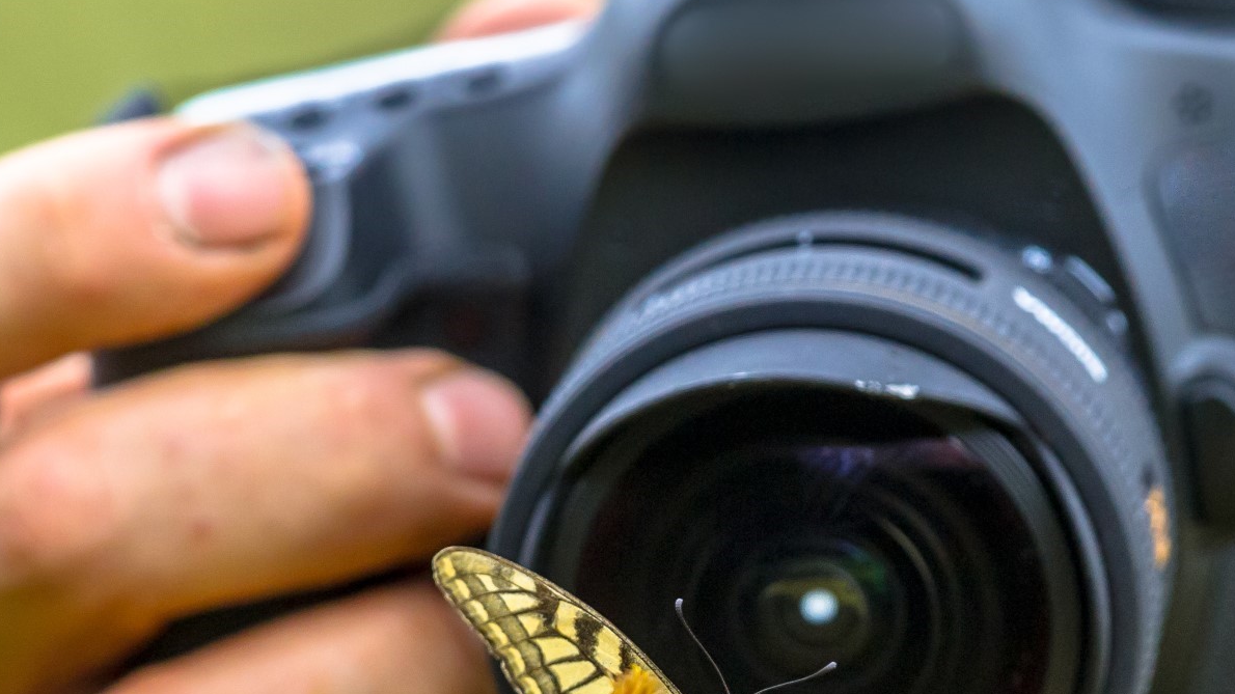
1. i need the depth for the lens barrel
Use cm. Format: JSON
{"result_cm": 27.2}
